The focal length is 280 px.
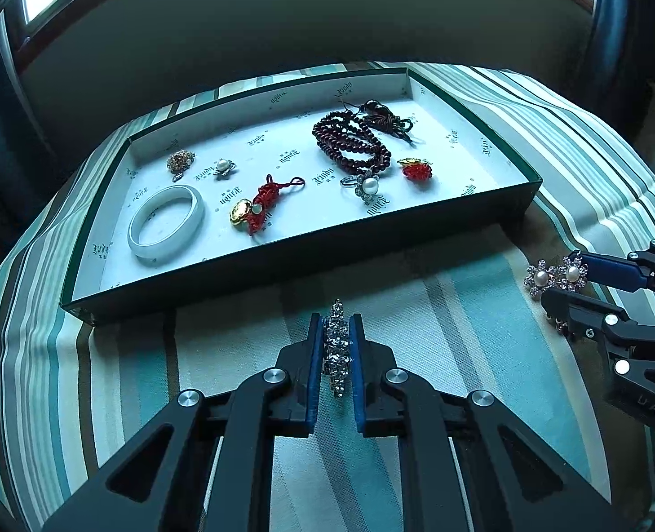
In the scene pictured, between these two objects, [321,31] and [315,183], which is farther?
[321,31]

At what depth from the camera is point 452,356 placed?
0.123 meters

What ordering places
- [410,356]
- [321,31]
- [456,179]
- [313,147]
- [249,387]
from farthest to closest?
[321,31] → [313,147] → [456,179] → [410,356] → [249,387]

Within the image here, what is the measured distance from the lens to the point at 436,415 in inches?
2.40

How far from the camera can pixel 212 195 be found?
200 mm

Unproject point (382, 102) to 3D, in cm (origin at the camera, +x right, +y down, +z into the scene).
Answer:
(6.0, -18.0, 26.2)

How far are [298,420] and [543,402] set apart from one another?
0.130 m

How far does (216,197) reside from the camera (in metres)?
0.198

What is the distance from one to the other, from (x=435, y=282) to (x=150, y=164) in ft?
0.979

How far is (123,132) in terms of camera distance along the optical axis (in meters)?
0.364

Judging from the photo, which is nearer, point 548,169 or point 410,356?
point 410,356

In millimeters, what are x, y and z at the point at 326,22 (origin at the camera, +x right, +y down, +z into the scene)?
(-8, -528, 429)

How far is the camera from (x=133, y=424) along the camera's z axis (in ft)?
0.365

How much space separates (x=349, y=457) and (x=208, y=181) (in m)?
0.220

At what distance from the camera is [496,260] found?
0.148 m

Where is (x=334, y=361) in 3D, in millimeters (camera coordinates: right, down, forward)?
(3, 41, 113)

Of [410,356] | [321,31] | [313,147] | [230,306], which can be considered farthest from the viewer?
[321,31]

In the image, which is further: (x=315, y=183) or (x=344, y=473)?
(x=315, y=183)

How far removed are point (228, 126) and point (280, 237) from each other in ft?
0.566

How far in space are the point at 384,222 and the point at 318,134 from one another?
0.374 ft

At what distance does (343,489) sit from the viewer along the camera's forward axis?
9.4 centimetres

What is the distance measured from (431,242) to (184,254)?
0.529ft

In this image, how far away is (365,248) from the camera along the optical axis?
14.7 cm
